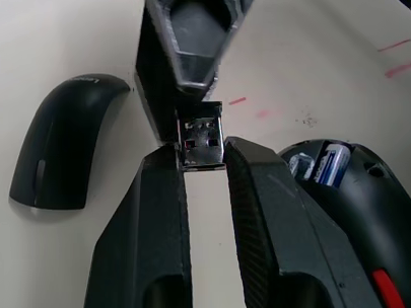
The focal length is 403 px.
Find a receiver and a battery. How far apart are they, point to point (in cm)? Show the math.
Receiver: pixel (198, 142), depth ≈ 10.8 cm
Battery: pixel (327, 165), depth ≈ 19.0 cm
Difference across the image ≈ 7.0 cm
Depth difference = 19.0 − 10.8 = 8.2 cm
Total distance = √(difference across the image² + depth difference²) = √(7.0² + 8.2²) = 10.8 cm
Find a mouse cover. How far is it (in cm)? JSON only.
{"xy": [65, 154], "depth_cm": 25.1}
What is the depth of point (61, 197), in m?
0.243
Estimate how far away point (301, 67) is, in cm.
26.4
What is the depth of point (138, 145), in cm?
26.7
